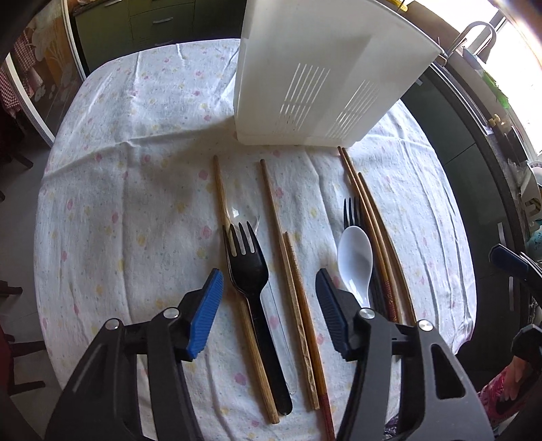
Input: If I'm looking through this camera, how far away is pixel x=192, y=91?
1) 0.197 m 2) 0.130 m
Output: 1) 0.197 m
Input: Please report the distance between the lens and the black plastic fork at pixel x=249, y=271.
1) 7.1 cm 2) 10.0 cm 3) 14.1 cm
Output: 3) 14.1 cm
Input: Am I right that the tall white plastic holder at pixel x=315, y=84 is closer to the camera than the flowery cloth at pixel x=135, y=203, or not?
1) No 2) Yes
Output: 2) Yes
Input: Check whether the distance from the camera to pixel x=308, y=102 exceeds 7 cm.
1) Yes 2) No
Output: 1) Yes
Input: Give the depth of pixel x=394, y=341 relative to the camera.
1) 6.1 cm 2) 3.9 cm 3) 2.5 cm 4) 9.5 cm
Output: 1) 6.1 cm
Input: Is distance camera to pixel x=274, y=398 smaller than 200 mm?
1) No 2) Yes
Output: 2) Yes
